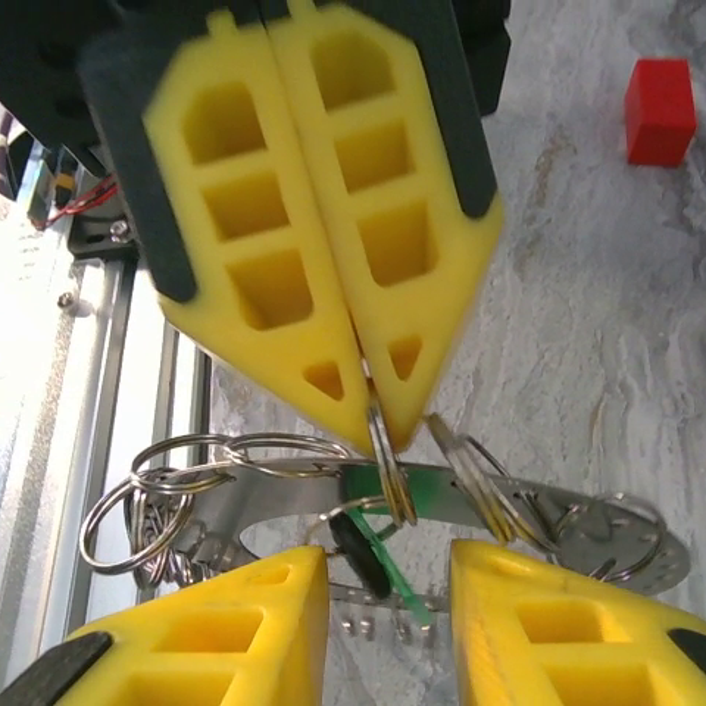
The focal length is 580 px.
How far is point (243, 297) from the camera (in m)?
0.083
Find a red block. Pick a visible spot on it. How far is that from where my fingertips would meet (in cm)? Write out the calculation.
Where the fingertips would meet: pixel (389, 571), depth ≈ 9.3 cm
Red block: pixel (661, 102), depth ≈ 32.1 cm
Forward = object depth − fingertip depth = 32.1 − 9.3 = 22.8 cm
Right of the fingertips ≈ 15.6 cm
Down from the fingertips ≈ -17.7 cm
Straight-line distance = √(forward² + right² + down²) = √(22.8² + 15.6² + (-17.7)²) = 32.8 cm
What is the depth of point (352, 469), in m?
0.125
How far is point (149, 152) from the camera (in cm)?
7.8
